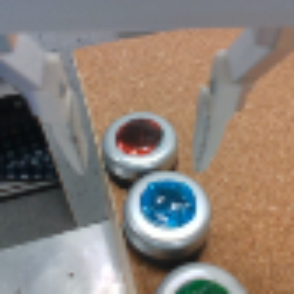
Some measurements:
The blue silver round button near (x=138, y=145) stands 4.2 cm high.
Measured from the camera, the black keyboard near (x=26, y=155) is 186.3 cm away.
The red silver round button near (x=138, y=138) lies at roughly 32.0 cm from the camera.
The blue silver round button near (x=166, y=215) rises 4.2 cm from the table.
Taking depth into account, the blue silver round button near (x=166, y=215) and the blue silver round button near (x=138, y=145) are 7.3 cm apart.
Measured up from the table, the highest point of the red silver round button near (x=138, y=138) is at 4.2 cm.
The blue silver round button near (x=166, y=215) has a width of 6.2 cm.
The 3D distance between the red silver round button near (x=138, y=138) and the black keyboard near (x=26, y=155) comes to 166.2 cm.
